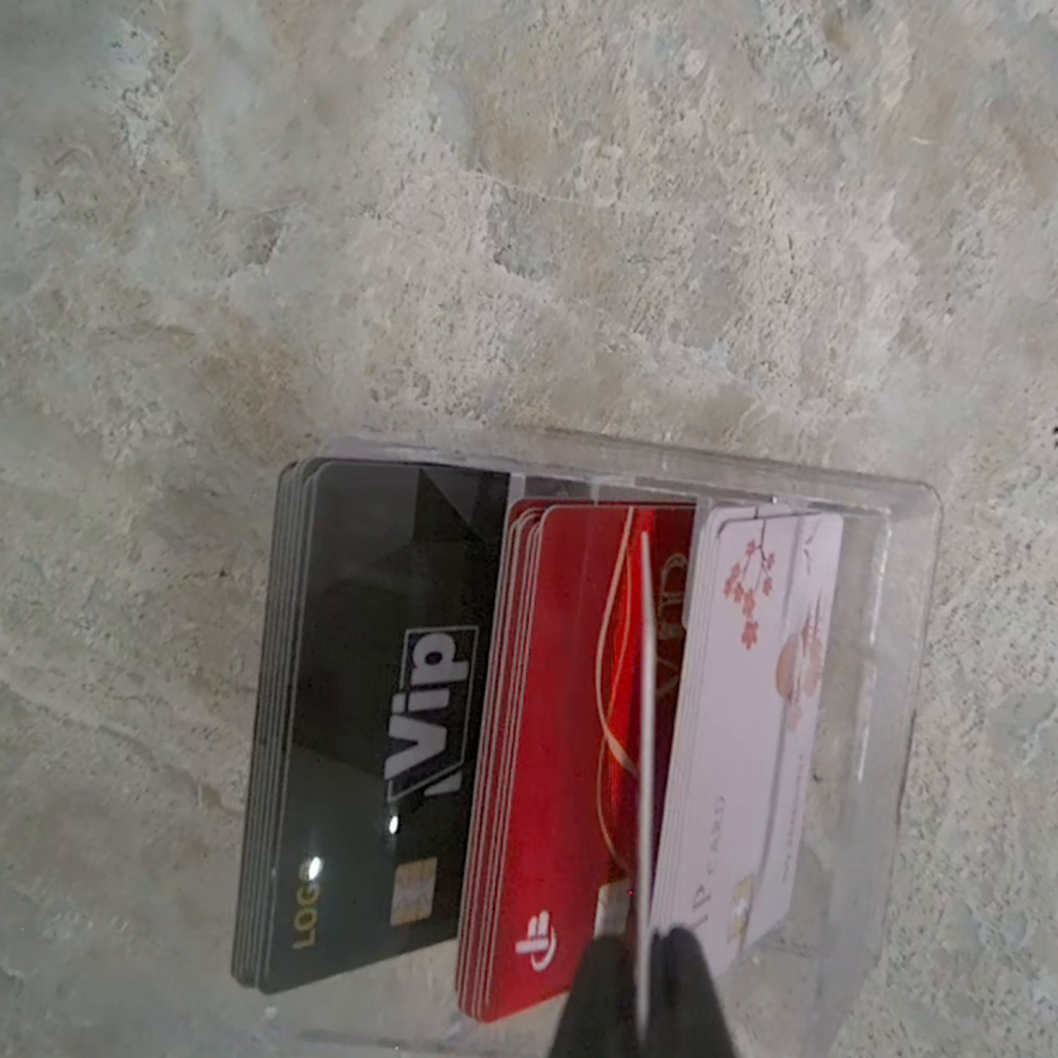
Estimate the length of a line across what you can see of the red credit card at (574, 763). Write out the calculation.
True size ≈ 8.6 cm
Edge pixels: (541, 1000), (611, 504)
Apparent size = sqrt((611 - 541)^2 + (1000 - 504)^2) = 501 px
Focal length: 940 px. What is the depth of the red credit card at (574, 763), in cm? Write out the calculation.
Depth = focal length * true size / apparent size = 940 * 8.6 / 501 = 16.1 cm
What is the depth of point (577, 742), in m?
0.170
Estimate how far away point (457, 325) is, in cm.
22.6
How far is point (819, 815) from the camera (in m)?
0.211
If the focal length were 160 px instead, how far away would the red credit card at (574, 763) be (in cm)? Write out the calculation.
Depth = focal length * true size / apparent size = 160 * 8.6 / 501 = 2.7 cm
